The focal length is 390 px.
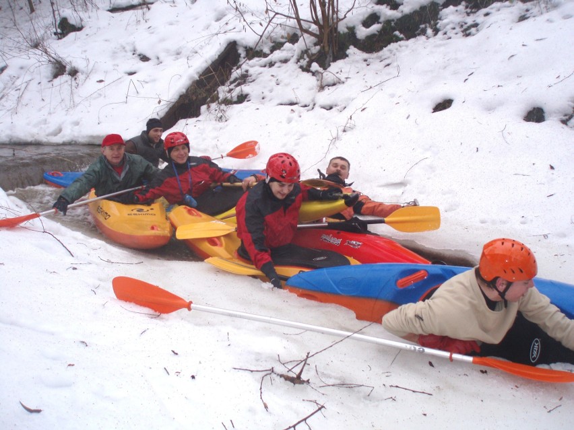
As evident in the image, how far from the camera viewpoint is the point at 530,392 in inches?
86.4

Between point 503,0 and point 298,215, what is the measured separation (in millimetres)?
5363

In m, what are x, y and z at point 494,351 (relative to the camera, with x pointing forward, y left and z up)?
(2.46, -1.29, -0.85)

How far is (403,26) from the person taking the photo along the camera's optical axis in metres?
7.06

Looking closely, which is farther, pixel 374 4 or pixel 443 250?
pixel 374 4

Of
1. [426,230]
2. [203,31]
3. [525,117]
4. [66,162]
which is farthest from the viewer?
[203,31]

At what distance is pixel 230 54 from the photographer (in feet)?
28.7

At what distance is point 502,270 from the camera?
2.03 meters

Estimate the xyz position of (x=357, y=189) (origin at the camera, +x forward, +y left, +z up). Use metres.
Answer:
(5.39, -0.96, 0.35)

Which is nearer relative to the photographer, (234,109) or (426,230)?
(426,230)

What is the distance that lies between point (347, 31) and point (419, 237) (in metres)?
4.92

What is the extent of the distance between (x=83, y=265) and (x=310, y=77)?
5.72 m

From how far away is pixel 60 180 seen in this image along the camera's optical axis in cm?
611

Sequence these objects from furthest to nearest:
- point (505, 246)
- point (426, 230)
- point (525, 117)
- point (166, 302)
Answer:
point (525, 117) → point (426, 230) → point (166, 302) → point (505, 246)

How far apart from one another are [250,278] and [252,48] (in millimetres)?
6584

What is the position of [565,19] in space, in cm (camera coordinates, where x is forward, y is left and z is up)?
(542, -383, 268)

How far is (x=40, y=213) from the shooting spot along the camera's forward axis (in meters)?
4.02

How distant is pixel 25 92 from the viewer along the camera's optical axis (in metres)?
9.41

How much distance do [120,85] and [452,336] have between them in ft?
29.3

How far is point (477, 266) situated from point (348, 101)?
498 centimetres

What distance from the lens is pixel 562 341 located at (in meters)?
2.27

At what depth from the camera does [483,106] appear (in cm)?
527

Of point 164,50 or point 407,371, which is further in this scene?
point 164,50
